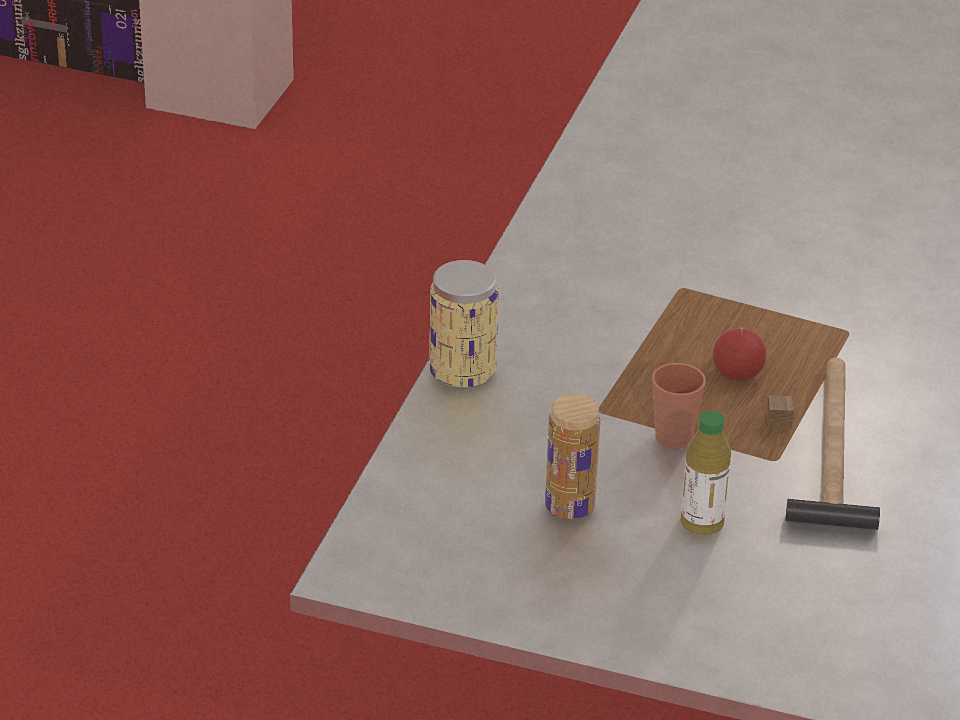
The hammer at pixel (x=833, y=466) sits 3.17 m from the camera.
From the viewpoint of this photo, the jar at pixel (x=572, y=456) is 3.05 m away.
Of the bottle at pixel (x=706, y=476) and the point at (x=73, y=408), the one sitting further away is the point at (x=73, y=408).
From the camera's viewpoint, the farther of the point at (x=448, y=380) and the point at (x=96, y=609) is the point at (x=96, y=609).
